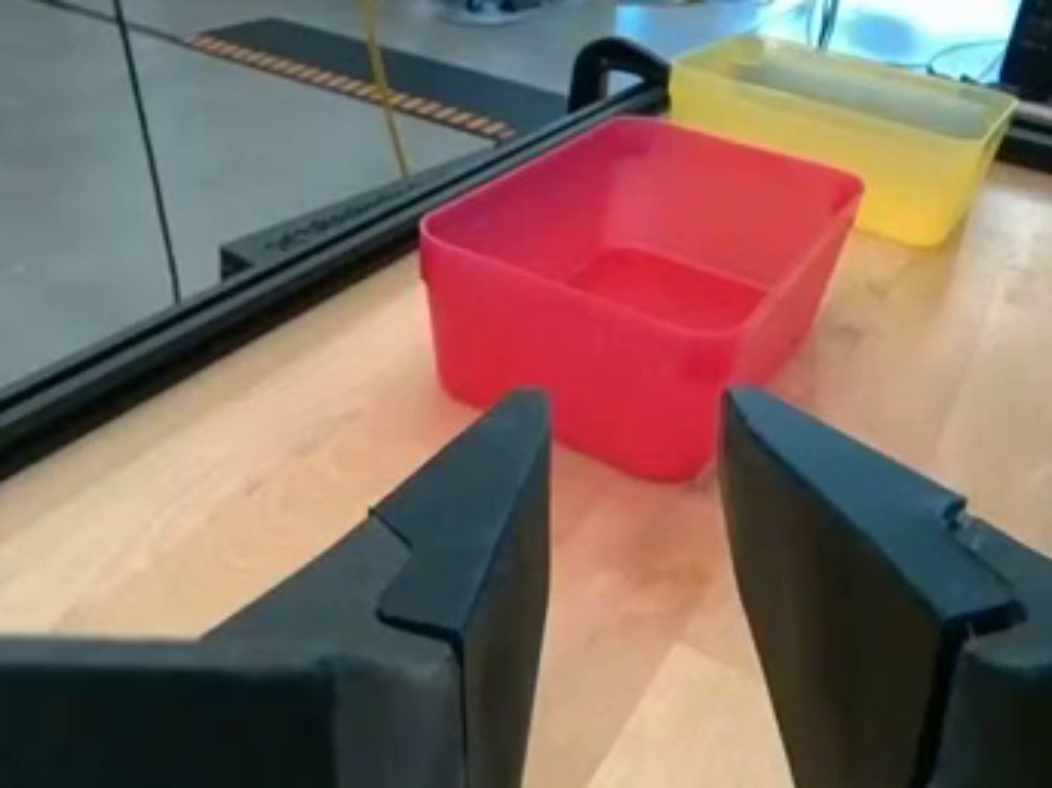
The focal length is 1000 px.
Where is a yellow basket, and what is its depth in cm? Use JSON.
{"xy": [857, 139], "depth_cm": 54.6}
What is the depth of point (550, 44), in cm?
386.7
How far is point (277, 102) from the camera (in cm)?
316.5
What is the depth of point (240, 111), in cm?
308.6
